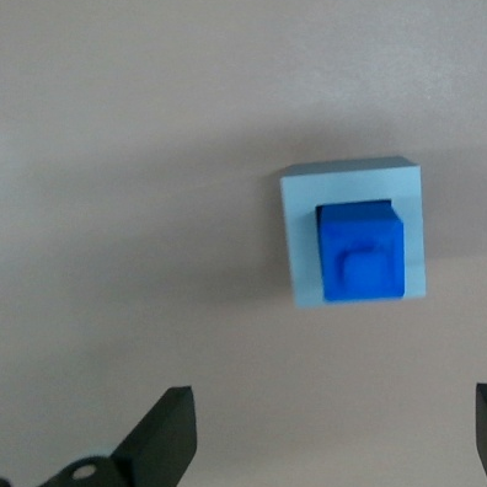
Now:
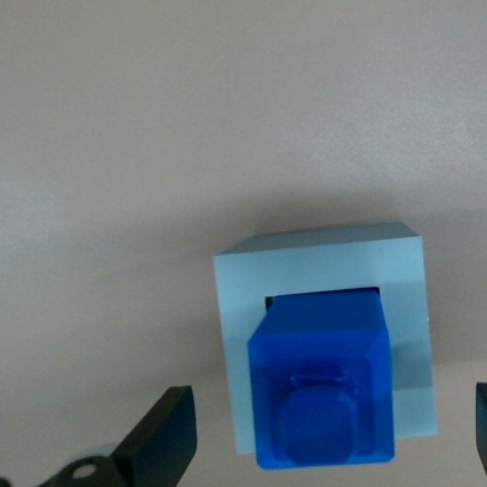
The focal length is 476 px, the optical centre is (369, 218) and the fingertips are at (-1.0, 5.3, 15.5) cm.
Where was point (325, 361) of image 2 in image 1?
[367, 238]
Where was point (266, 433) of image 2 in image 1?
[332, 278]
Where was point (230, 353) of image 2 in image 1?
[292, 244]
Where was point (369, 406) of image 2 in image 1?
[393, 263]
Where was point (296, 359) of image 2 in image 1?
[349, 239]
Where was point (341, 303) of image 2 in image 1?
[369, 208]
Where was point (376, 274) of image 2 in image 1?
[389, 191]
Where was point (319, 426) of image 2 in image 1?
[365, 272]
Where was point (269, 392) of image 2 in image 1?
[334, 256]
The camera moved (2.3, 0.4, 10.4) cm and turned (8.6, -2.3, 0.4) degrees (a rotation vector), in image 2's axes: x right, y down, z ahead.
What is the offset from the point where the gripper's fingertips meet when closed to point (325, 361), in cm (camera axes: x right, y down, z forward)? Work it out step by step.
Match in image 1: (367, 238)
Lens distortion: small
Without the rotation = (367, 238) rotated by (-8.6, 2.3, -0.4) degrees = (387, 311)
Parallax in x = 387 − 325 = 62 px
Pixels from centre = 387 − 369 = 18 px
Depth = (focal length × move right − pixels from centre × move ahead) / parallax = (476 × 2.3 − 18 × 10.4) / 62 = (1094.8 − 187.2) / 62 = 907.6 / 62 = 14.6 cm
Right of the camera = (x − centre x) × depth / focal length = (325 − 369) × 14.6 / 476 = -1.3 cm
Down from the camera = (y − centre y) × depth / focal length = (361 − 218) × 14.6 / 476 = 4.4 cm
Offset = (right, down, depth) − fingertips = (-1.3, 4.4, 14.6) − (-1.0, 5.3, 15.5) = (-0.3, -0.9, -0.9) cm
Between the fingers? maybe
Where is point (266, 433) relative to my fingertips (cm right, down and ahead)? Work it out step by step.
Match in image 1: (332, 278)
Lens distortion: small
Without the rotation = (332, 278) rotated by (-8.6, 2.3, -0.4) degrees = (351, 353)
Parallax in x = 351 − 266 = 85 px
Pixels from centre = 351 − 369 = -18 px
Depth = (focal length × move right − pixels from centre × move ahead) / parallax = (476 × 2.3 − (-18) × 10.4) / 85 = (1094.8 − (-187.2)) / 85 = 1282 / 85 = 15.1 cm
Right of the camera = (x − centre x) × depth / focal length = (266 − 369) × 15.1 / 476 = -3.3 cm
Down from the camera = (y − centre y) × depth / focal length = (433 − 218) × 15.1 / 476 = 6.8 cm
Offset = (right, down, depth) − fingertips = (-3.3, 6.8, 15.1) − (-1.0, 5.3, 15.5) = (-2.3, 1.5, -0.4) cm
Between the fingers? maybe
